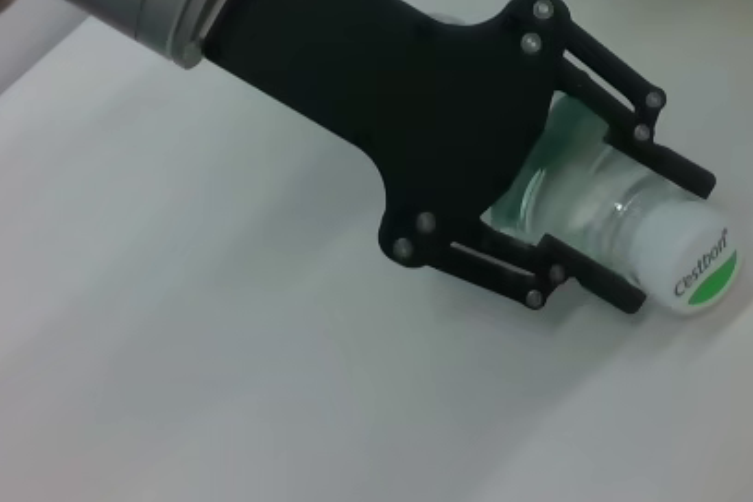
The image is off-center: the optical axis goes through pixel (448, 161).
[request] Determine the vector, in mm, from the camera's origin to the bottle, with components along x right, y down, z forward.
[reply] (40, 10, 336)
